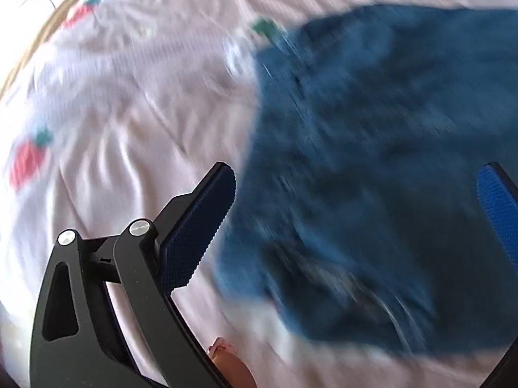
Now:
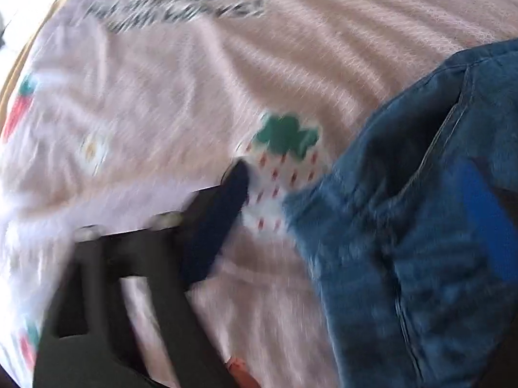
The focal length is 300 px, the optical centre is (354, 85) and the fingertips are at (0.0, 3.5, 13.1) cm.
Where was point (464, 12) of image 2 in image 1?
out of view
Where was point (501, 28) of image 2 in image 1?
[413, 1]
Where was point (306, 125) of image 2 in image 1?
[279, 28]
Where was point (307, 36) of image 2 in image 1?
out of view
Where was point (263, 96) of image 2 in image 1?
[259, 12]
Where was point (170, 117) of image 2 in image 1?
[202, 18]
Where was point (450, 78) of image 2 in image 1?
[359, 9]
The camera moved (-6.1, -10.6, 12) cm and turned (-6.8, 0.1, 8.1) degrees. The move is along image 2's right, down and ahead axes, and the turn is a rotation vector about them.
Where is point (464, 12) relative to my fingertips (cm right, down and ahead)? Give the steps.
Same point in image 1: out of view, so can't triangulate
Estimated depth ≈ 22.9 cm
Right of the camera ≈ 9.1 cm
Down from the camera ≈ -6.0 cm
Offset = (right, down, depth) − fingertips = (9.1, -6.0, 22.9) − (0.0, 3.5, 13.1) = (9.1, -9.5, 9.8) cm
Between the fingers? no
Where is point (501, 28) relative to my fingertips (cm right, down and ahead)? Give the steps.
Same point in image 1: (413, 1)
Lens distortion: too large to triangulate
Estimated depth ≈ 22.0 cm
Right of the camera ≈ 12.0 cm
Down from the camera ≈ -4.6 cm
Offset = (right, down, depth) − fingertips = (12.0, -4.6, 22.0) − (0.0, 3.5, 13.1) = (12.0, -8.1, 8.9) cm
Between the fingers? no
